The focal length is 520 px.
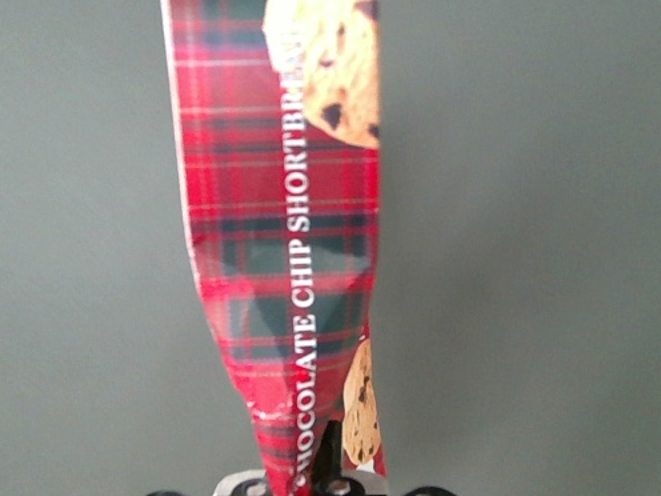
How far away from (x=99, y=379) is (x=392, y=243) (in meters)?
0.208

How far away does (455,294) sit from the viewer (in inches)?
13.86

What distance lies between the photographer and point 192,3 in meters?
0.093

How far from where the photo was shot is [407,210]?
1.113 feet

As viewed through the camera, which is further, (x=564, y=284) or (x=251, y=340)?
(x=564, y=284)

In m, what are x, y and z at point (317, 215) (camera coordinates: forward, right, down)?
(0.100, -0.002, -0.006)

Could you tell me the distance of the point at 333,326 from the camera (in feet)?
0.339

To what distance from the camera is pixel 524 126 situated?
33.9 centimetres

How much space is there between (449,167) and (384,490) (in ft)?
0.786

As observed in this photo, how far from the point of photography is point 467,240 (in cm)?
34.7

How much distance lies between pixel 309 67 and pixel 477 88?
264mm

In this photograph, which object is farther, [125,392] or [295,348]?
[125,392]

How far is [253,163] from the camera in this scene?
0.320 ft

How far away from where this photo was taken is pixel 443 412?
36.6 cm

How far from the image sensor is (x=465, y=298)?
0.353m

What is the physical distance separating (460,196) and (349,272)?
25.6 cm

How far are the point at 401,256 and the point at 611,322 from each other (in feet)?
0.542

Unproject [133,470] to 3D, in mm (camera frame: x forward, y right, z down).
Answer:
(336, -130, 147)

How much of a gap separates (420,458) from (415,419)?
0.032m

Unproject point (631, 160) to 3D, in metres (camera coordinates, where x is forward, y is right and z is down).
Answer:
(0.351, 0.207, -0.060)

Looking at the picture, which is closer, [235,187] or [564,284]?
[235,187]
